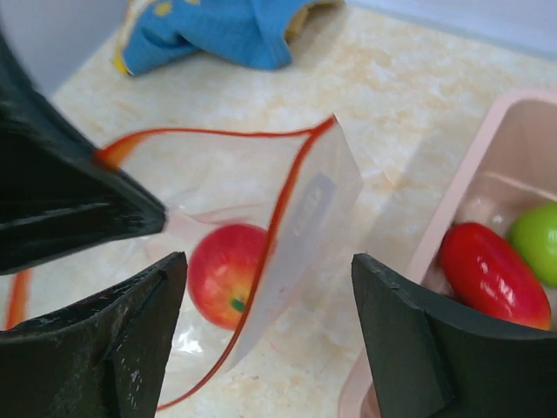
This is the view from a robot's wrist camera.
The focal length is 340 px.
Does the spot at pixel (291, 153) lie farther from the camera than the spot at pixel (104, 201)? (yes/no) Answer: Yes
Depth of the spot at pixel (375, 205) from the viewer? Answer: Approx. 39.5 centimeters
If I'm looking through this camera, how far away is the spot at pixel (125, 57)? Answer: Approx. 50.7 centimeters
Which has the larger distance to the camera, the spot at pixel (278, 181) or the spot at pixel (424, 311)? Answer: The spot at pixel (278, 181)
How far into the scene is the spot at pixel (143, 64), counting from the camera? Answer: Approx. 51.7 centimeters
